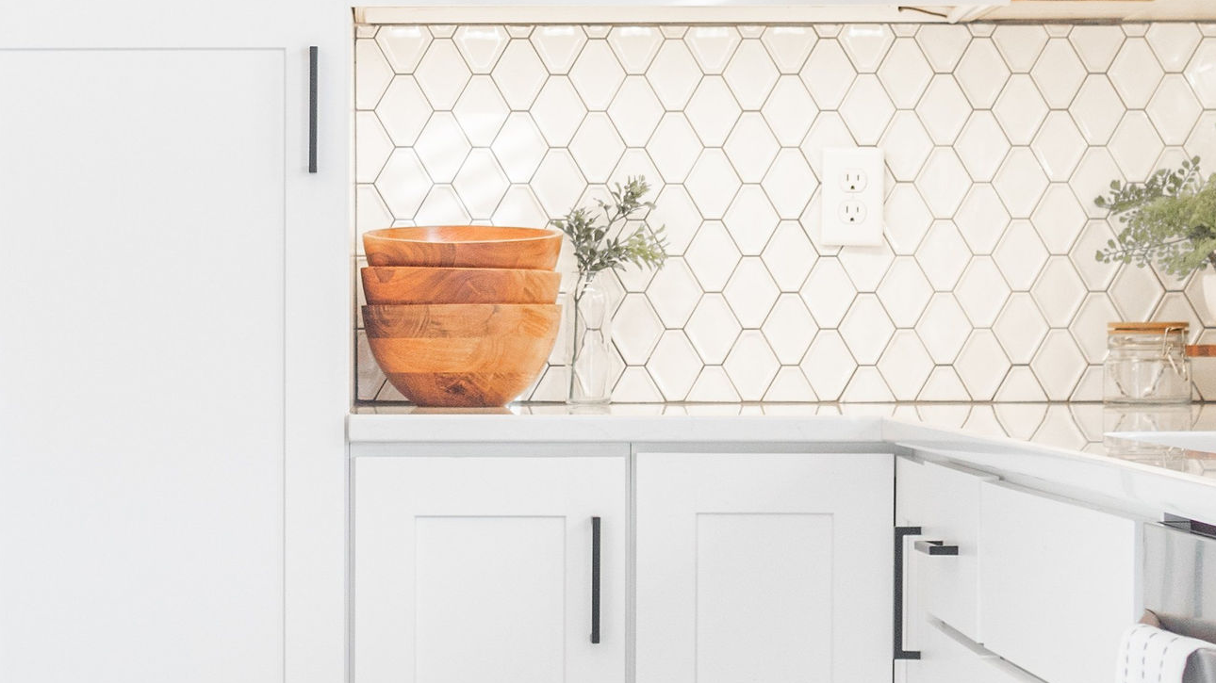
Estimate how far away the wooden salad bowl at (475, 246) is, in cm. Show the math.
Edge pixels: (362, 242), (561, 249)
Real span ~ 23.7 cm
Span in the image = sqrt((561 - 362)**2 + (249 - 242)**2) = 199 px
Focal length ~ 2350 px
Depth = focal length * real span / span in the image = 2350 * 23.7 / 199 = 279.9 cm
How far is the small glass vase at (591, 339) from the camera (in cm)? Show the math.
Edge pixels: (601, 273), (591, 405)
Real span ~ 17.8 cm
Span in the image = sqrt((601 - 591)**2 + (405 - 273)**2) = 132 px
Depth = focal length * real span / span in the image = 2350 * 17.8 / 132 = 316.9 cm
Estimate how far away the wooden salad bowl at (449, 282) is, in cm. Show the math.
Edge pixels: (361, 283), (560, 287)
Real span ~ 23.7 cm
Span in the image = sqrt((560 - 361)**2 + (287 - 283)**2) = 199 px
Depth = focal length * real span / span in the image = 2350 * 23.7 / 199 = 279.9 cm
